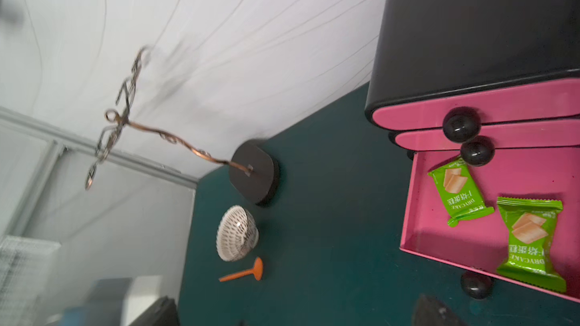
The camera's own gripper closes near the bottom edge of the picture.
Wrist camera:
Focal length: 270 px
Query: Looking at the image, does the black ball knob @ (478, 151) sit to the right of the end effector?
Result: yes
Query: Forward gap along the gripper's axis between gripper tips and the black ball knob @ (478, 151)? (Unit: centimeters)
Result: about 19.2cm
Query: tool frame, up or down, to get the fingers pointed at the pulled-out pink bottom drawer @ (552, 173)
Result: down
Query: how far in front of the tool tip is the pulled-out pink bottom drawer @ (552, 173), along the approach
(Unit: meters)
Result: about 0.204m
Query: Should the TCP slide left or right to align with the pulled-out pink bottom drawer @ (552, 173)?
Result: right
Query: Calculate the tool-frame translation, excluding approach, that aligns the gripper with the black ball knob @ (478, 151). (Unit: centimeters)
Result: 19.2cm to the right, then 2.6cm down
